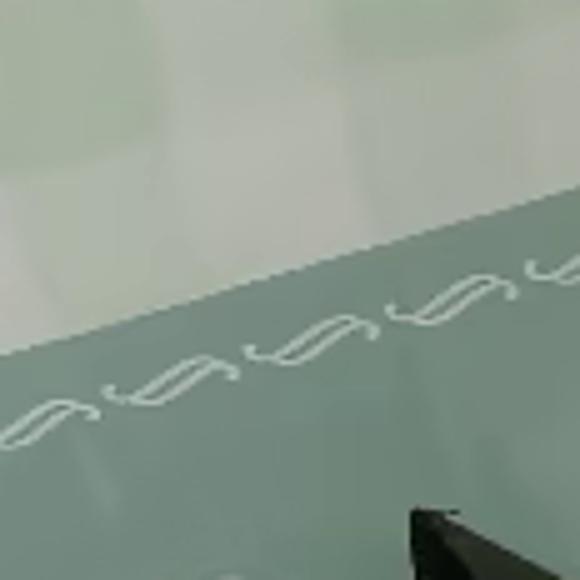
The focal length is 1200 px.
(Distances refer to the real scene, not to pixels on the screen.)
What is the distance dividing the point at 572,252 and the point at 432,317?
1.44 inches

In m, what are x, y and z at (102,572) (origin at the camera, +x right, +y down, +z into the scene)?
(-0.047, 0.071, 0.296)

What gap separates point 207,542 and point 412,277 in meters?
0.084

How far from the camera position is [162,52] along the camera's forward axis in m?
0.261

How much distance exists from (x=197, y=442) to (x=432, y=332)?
0.063 metres

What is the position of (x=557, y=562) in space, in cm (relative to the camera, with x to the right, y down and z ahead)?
(7.1, 7.2, 32.1)

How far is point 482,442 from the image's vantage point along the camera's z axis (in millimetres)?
305

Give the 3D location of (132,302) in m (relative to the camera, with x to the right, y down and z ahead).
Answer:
(-0.036, 0.003, 0.276)

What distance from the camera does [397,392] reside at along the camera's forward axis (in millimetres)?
297

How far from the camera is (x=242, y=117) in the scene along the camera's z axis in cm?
26.9

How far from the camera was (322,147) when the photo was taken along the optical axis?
275 millimetres

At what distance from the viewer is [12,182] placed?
0.263m

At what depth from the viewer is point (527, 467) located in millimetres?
310

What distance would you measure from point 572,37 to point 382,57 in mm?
44

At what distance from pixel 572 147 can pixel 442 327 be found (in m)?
0.051

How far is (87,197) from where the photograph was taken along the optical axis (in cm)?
26.7

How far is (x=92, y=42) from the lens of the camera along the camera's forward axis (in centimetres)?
25.8

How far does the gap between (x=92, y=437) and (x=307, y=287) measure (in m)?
0.063
